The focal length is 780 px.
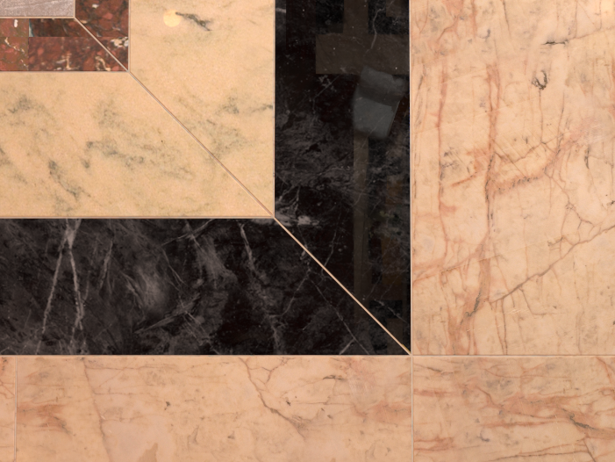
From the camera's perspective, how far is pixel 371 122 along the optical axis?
4.27ft

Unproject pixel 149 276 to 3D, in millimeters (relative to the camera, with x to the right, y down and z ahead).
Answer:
(-263, 75, 1301)

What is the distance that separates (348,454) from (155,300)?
16.1 inches

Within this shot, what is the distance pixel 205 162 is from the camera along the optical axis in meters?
1.30

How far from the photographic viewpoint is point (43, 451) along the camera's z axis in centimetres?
130

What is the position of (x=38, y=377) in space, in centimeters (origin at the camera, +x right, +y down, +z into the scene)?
(-45, 24, 130)

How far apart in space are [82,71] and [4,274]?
14.3 inches

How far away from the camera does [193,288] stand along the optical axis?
4.26 ft

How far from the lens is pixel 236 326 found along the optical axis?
1.30 meters

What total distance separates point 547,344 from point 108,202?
77 cm

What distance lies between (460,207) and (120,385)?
637 mm

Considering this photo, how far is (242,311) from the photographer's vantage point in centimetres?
130

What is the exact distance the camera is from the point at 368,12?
1.30m

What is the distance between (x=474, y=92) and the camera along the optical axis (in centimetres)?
130

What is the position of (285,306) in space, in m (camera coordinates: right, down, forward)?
(-0.04, 0.12, 1.30)

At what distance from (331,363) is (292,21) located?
0.58 meters

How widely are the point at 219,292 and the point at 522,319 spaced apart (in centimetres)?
51

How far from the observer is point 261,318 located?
130cm
